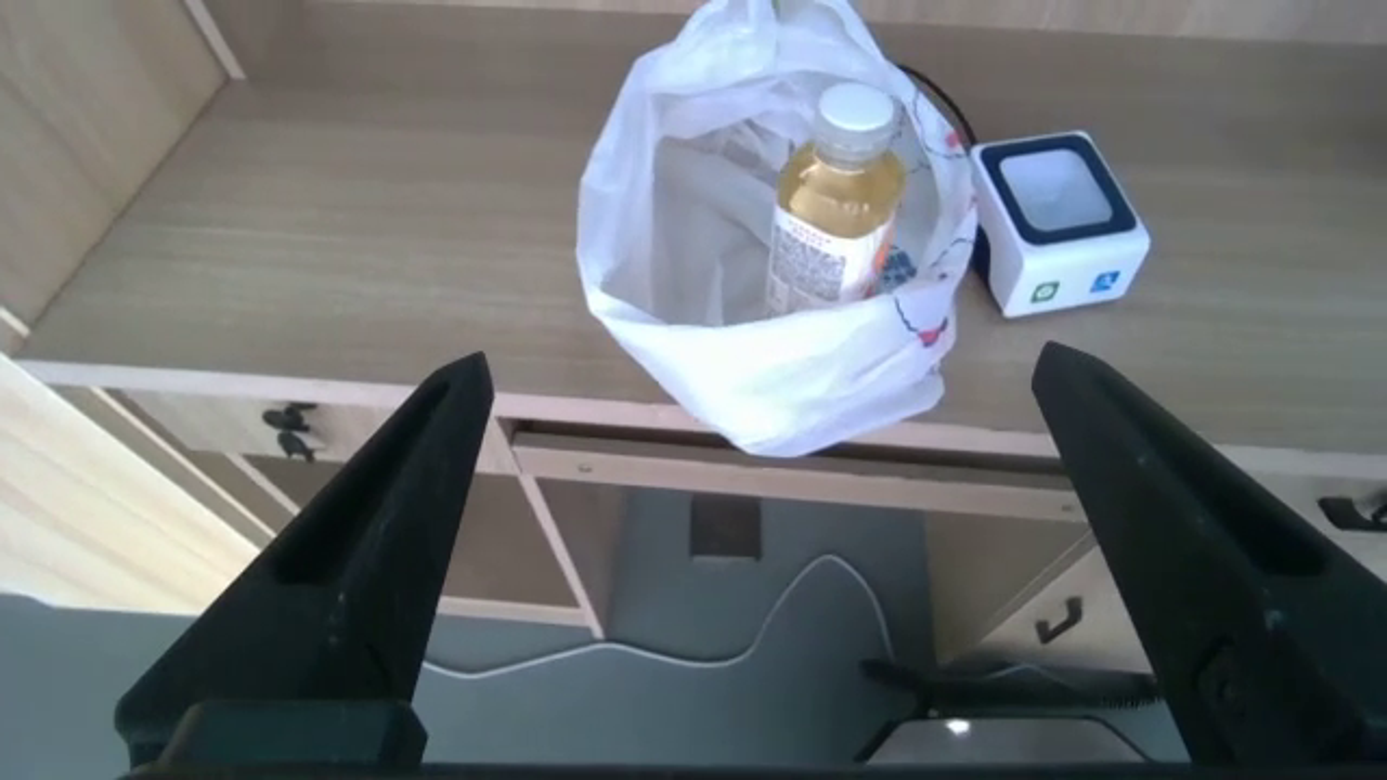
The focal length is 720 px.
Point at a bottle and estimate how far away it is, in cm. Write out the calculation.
Location: (839, 187)
Edge pixels: (779, 194), (895, 210)
Size in the image = √((895 - 779)² + (210 - 194)²) = 117 px
Physical size ≈ 5.7 cm
Depth = focal length · physical size / size in the image = 720 · 5.7 / 117 = 35.1 cm
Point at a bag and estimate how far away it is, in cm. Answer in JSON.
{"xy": [796, 380], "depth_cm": 35.8}
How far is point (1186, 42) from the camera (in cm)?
65.4
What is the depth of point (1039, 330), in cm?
46.7
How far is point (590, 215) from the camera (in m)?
0.402
